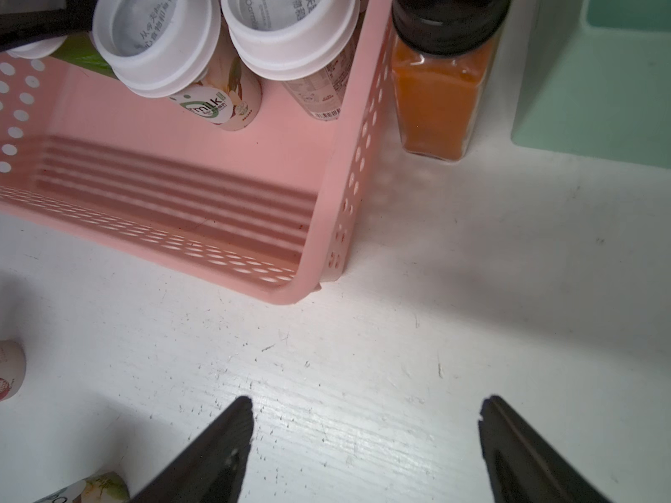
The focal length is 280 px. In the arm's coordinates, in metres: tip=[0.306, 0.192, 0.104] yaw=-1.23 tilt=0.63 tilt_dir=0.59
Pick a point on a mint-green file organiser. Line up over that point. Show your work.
Mint-green file organiser: pixel (642, 86)
Going straight down, the gripper lands at: (392, 352)
Gap right in the image ≈ 0.113 m
Gap up in the image ≈ 0.118 m
Image right, in the arm's axes = (cos(yaw), sin(yaw)) = (cos(-1.23), sin(-1.23)) = (0.334, -0.942)
Image up, in the arm's axes = (-sin(yaw), cos(yaw)) = (0.942, 0.334)
Move = gap right · image right + gap up · image up = 0.113 · (0.334, -0.942) + 0.118 · (0.942, 0.334) = (0.149, -0.067) m
Target = tip + move = (0.306, 0.192) + (0.149, -0.067) = (0.455, 0.125) m
Distance to move = √(0.149² + (-0.067)²) = 0.163 m
Already lined up (within 0.02 m)? 0.163 ≥ 0.02, so no
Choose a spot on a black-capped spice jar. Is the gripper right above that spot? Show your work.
Black-capped spice jar: pixel (437, 99)
Going straight down, the gripper lands at: (392, 352)
Gap right in the image ≈ 0.028 m
Gap up in the image ≈ 0.121 m
Image right, in the arm's axes = (cos(yaw), sin(yaw)) = (cos(-1.23), sin(-1.23)) = (0.334, -0.942)
Image up, in the arm's axes = (-sin(yaw), cos(yaw)) = (0.942, 0.334)
Move = gap right · image right + gap up · image up = 0.028 · (0.334, -0.942) + 0.121 · (0.942, 0.334) = (0.123, 0.014) m
Target = tip + move = (0.306, 0.192) + (0.123, 0.014) = (0.429, 0.206) m
Distance to move = √(0.123² + 0.014²) = 0.124 m
Lined up (within 0.02 m)? 0.124 ≥ 0.02, so no
